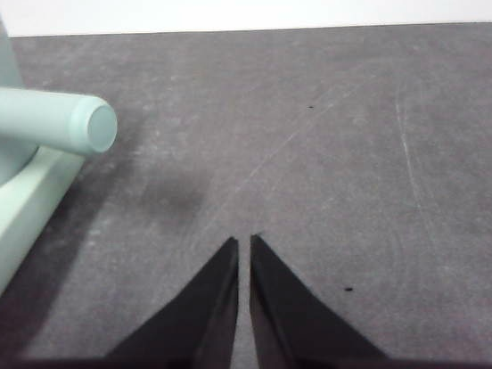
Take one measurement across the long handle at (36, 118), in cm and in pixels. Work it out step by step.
Actual size ~ 2.7 cm
Opposite edges: (34, 141), (39, 91)
Size in pixels = sqrt((39 - 34)**2 + (141 - 91)**2) = 50 px
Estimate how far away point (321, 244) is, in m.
0.28
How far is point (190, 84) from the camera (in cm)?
50.9
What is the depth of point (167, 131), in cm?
41.2
